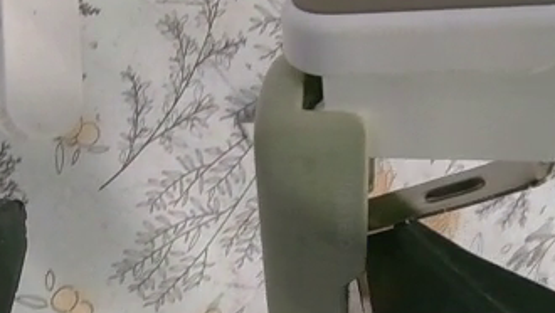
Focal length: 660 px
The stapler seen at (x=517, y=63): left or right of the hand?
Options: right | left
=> right
